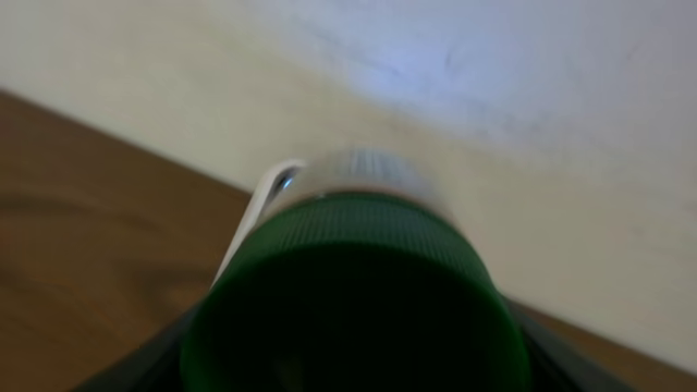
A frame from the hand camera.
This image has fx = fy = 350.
Guess how far the spot at pixel column 188, row 111 is from the lens.
=> 26.5 centimetres, roughly.
Checking: how far is the spot at pixel column 271, row 133 from my camera right now?
=> That's 26.2 centimetres.
which of the spot at pixel column 187, row 254 and the spot at pixel column 500, row 62 does the camera see from farther away
=> That would be the spot at pixel column 187, row 254.
